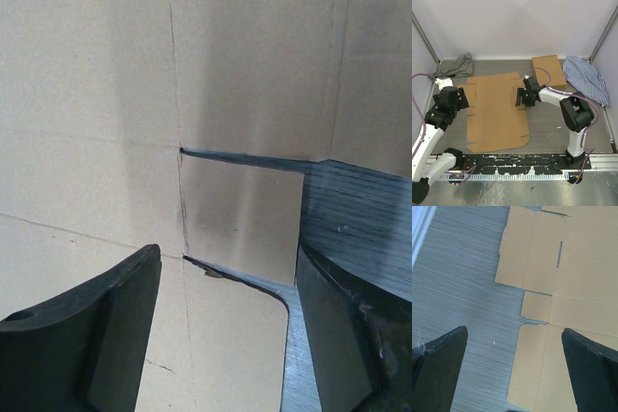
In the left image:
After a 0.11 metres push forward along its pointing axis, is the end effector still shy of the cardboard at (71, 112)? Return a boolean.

False

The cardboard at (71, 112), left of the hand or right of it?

Looks like left.

